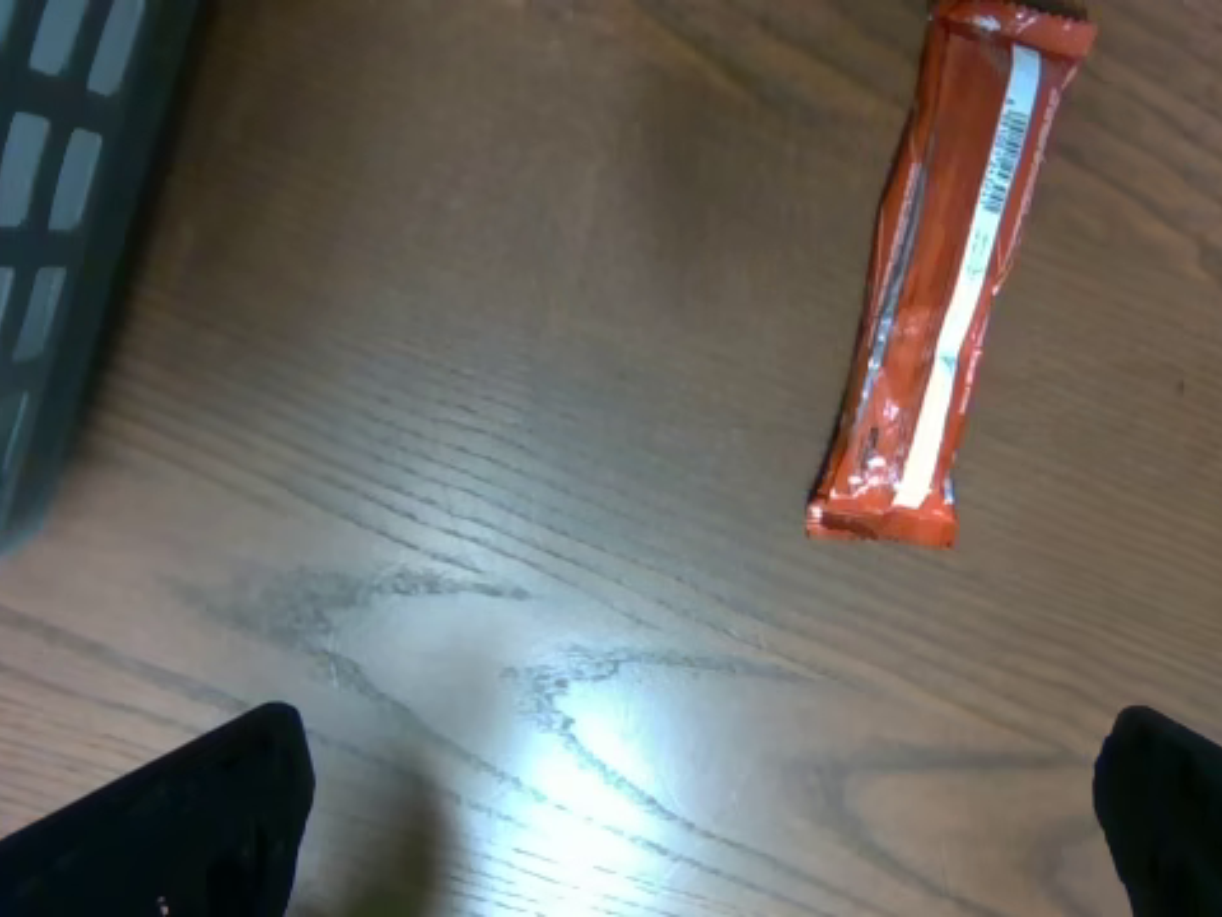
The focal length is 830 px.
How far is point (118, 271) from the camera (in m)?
0.263
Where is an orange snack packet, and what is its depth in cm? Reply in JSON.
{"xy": [1004, 54], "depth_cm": 25.2}
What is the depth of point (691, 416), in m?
0.284
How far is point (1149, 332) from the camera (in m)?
0.289
